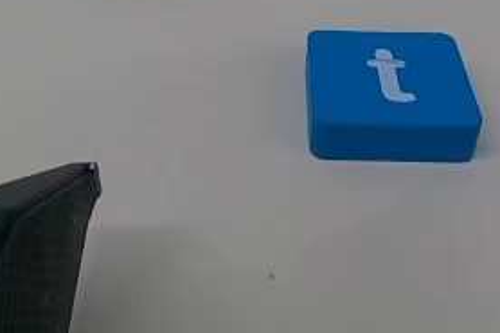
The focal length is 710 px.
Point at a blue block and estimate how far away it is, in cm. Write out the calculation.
Location: (389, 92)
Opposite edges: (308, 96), (473, 96)
Apparent size = 473 - 308 = 165 px
True size: about 3.0 cm
Depth = focal length * true size / apparent size = 710 * 3.0 / 165 = 12.9 cm
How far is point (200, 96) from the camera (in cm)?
14.0
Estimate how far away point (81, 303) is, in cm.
10.3
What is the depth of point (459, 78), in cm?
13.4
